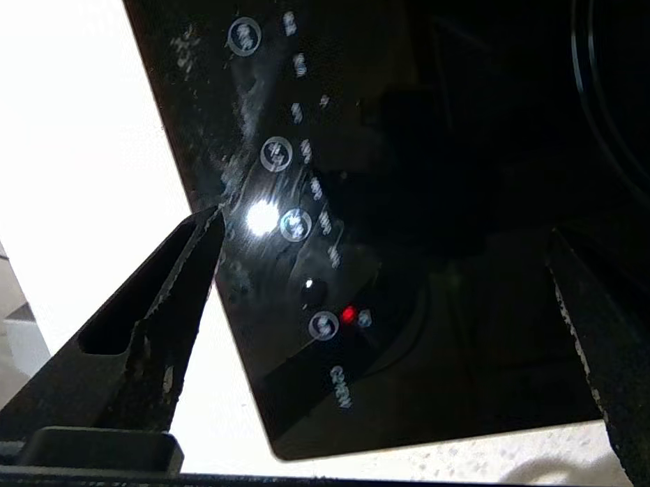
[request] Length of the straight line joining the black cooktop at pixel x=427, y=201 and the spot at x=649, y=210? Reply in plain English.
[reply] Looks like 3.4 inches.
[request] how far is the spot at x=286, y=198 from the spot at x=399, y=306 in real life
Reply in plain English.
[reply] The distance is about 2.6 inches.
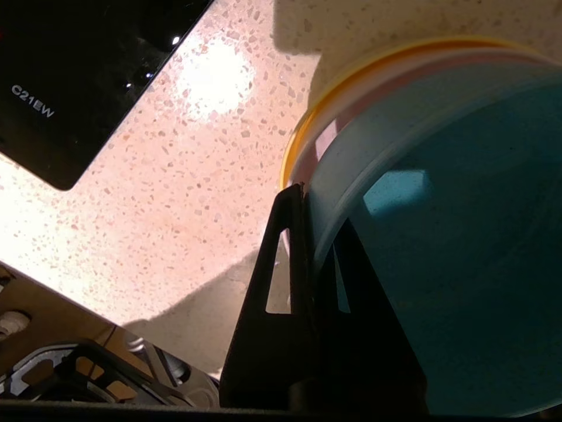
[request] Length of the straight line joining the spot at x=74, y=175 and the blue bowl at pixel x=477, y=234? Reply in plain English.
[reply] Looks like 8.4 inches.
[request] how far is the spot at x=127, y=151 from the spot at x=479, y=348 in real life
Reply in plain English.
[reply] The distance is about 7.7 inches.
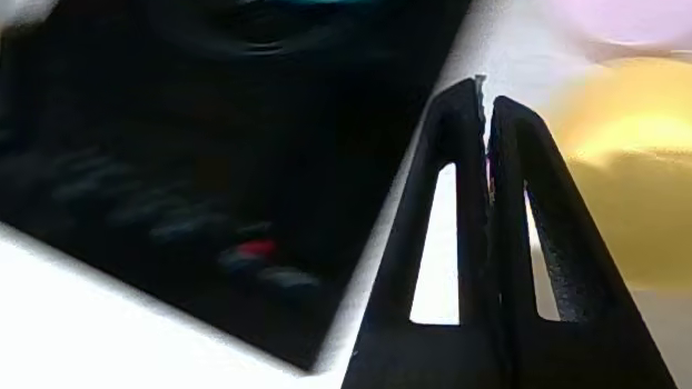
[request] Length of the straight line joining the spot at x=13, y=166 and the spot at x=62, y=368? Reply in plain English.
[reply] Looks like 5.4 inches.
[request] how far is the yellow bowl at pixel x=675, y=170 from the black cooktop at pixel x=162, y=152 in real life
Reply in plain English.
[reply] The distance is about 11.7 inches.
